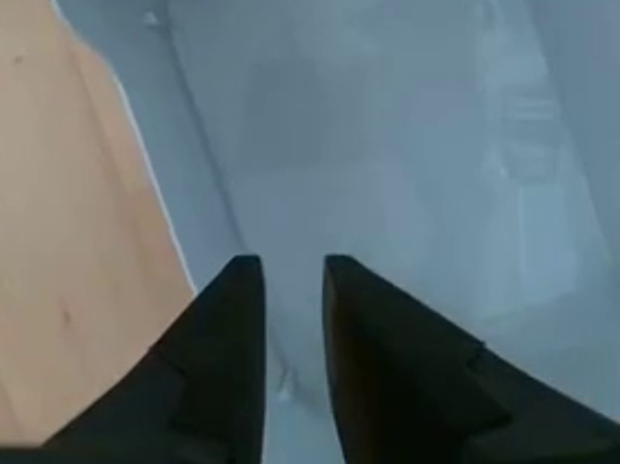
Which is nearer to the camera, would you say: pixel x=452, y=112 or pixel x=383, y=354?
Pixel x=383, y=354

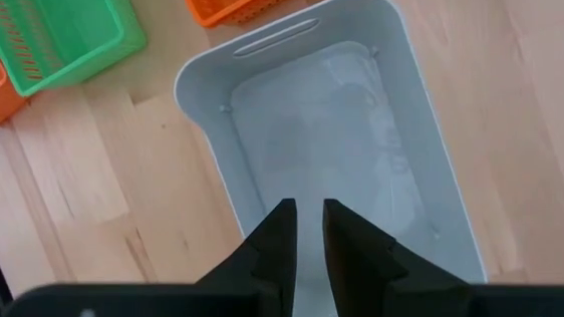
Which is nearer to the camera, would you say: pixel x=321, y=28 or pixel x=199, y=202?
Pixel x=321, y=28

